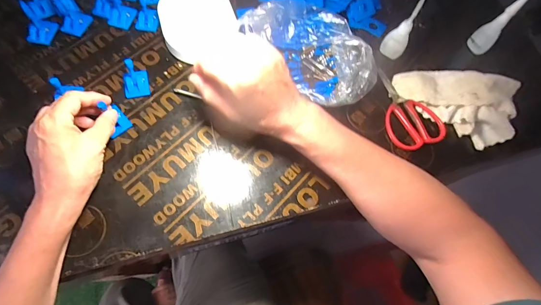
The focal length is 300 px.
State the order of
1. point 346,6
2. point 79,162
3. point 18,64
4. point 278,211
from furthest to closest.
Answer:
point 346,6 → point 18,64 → point 278,211 → point 79,162

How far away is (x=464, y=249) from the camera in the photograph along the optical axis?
34.4 cm

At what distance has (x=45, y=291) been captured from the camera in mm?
292

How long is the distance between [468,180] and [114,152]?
66.6 cm

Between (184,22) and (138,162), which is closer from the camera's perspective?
(138,162)

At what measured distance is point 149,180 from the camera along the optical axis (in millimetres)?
392

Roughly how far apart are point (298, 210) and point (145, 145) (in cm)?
22.9

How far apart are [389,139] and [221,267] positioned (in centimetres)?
38.0

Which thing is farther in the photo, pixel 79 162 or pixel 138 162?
pixel 138 162

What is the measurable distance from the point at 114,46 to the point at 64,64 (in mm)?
80

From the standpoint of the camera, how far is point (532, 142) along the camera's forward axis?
1.669ft

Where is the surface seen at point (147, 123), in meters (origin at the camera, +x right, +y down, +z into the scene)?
(-0.178, -0.042, 0.425)

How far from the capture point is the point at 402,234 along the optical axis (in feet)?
1.200

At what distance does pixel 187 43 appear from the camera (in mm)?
467

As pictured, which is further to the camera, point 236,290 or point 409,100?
point 236,290

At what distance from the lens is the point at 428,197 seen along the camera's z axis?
0.361 metres

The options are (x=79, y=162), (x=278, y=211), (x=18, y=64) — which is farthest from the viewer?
(x=18, y=64)

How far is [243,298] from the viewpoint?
567mm

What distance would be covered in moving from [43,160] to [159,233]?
15.3cm

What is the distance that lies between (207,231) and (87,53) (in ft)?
1.128

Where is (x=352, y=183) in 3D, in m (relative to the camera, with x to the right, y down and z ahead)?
(0.100, 0.039, 0.378)

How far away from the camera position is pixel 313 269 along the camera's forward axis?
732 millimetres

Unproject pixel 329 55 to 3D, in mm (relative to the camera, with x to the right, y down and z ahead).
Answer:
(96, -161, 509)
